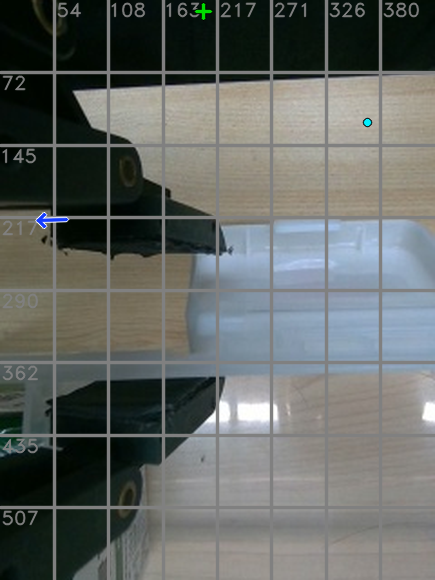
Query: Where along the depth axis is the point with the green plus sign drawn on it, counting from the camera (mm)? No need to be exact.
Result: I'd estimate 200 millimeters.
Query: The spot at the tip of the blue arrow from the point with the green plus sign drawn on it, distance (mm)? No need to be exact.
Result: Around 137 millimeters.
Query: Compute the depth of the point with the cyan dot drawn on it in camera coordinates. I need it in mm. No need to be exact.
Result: About 171 millimeters.
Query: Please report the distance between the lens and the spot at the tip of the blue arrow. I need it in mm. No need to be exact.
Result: It's about 174 millimeters away.
